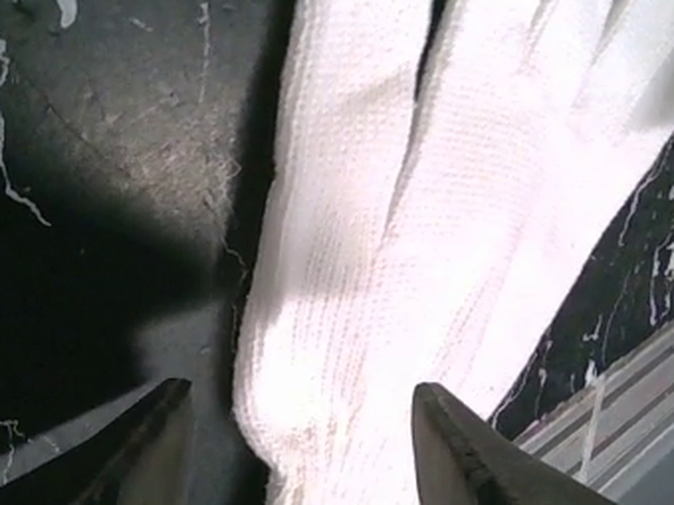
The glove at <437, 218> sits 5 centimeters from the gripper's fingertips.
